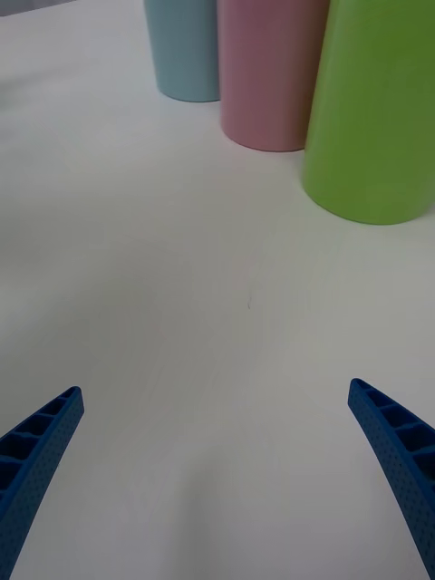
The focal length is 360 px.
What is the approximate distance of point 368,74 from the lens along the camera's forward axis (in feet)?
0.91

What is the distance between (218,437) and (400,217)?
0.29m

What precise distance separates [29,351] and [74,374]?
0.05 meters

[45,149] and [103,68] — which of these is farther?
[103,68]

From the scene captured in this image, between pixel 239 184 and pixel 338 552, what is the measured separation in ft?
1.16

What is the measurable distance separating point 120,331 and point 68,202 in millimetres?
190

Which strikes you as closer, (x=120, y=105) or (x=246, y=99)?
(x=246, y=99)

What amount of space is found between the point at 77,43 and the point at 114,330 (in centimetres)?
66.9

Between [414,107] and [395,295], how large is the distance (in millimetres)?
156

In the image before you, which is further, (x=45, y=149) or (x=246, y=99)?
(x=45, y=149)

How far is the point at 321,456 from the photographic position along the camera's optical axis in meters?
0.24

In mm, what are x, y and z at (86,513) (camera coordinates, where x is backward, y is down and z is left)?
(-224, 141, 81)

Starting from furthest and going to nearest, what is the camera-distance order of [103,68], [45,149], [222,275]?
[103,68]
[45,149]
[222,275]

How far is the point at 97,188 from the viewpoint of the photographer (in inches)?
16.45

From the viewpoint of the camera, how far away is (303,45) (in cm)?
36.1

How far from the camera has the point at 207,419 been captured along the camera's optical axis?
25.9 centimetres

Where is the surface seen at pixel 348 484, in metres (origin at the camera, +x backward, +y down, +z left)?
(-0.232, 0.126, -0.089)

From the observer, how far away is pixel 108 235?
372 mm

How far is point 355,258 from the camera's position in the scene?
34.9 centimetres

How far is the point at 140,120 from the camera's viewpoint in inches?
20.09

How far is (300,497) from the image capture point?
0.23 m

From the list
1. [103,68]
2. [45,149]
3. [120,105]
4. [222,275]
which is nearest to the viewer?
[222,275]

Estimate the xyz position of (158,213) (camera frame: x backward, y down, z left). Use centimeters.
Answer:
(-39.0, -8.7, 6.1)
